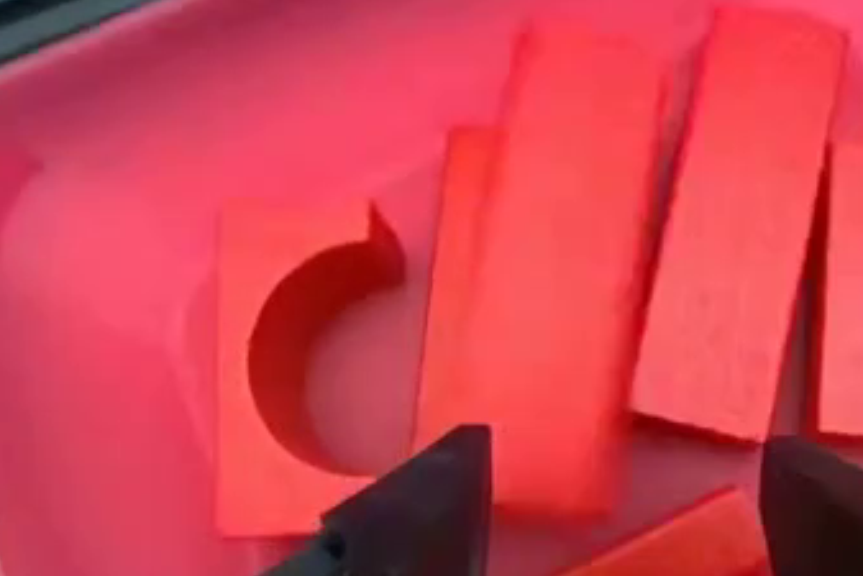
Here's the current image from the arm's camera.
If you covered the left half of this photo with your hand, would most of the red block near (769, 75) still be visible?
yes
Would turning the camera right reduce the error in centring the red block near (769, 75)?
yes
